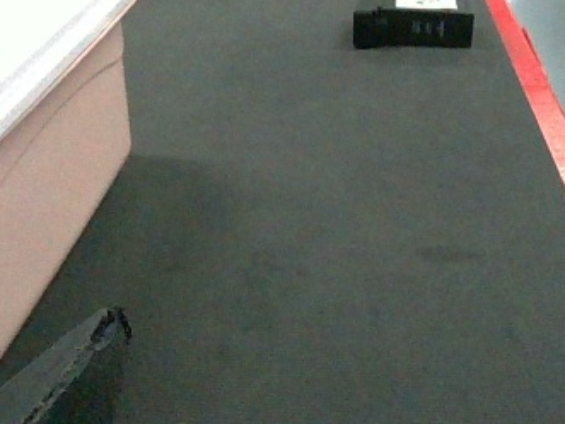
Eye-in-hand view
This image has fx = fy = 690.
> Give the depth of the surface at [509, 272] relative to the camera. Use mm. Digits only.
433
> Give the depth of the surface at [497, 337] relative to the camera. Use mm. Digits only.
387
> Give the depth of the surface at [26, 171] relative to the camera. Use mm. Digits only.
373
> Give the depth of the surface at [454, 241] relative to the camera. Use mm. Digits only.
462
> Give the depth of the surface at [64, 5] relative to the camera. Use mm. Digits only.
407
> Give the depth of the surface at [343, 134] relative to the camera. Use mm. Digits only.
598
